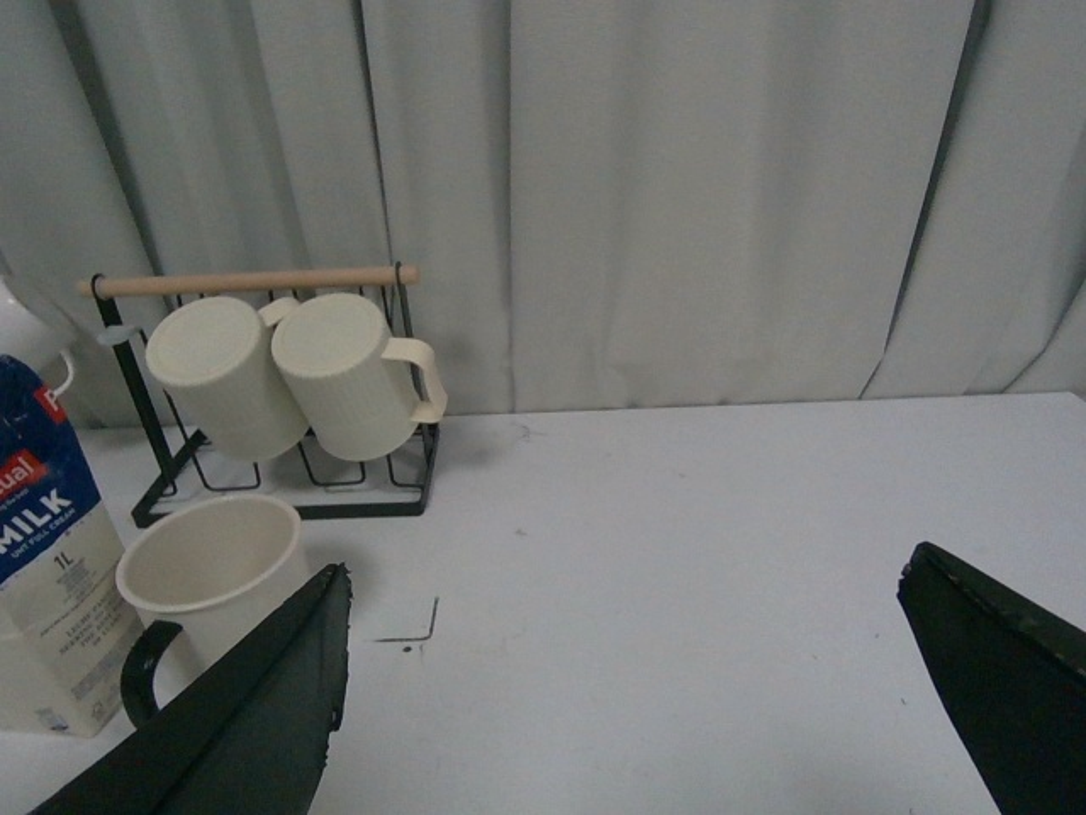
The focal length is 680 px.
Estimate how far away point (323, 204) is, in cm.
50.8
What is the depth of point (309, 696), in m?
0.08
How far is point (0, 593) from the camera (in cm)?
30.5
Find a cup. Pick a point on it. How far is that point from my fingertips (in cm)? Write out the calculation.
Where the fingertips would meet: pixel (596, 567), depth ≈ 10.0 cm
Cup: pixel (341, 360), depth ≈ 42.5 cm
Forward = object depth - fingertip depth = 42.5 - 10.0 = 32.5 cm
Right of the fingertips ≈ -13.5 cm
Down from the fingertips ≈ -5.7 cm
Straight-line distance = √(forward² + right² + down²) = √(32.5² + (-13.5)² + (-5.7)²) = 35.7 cm
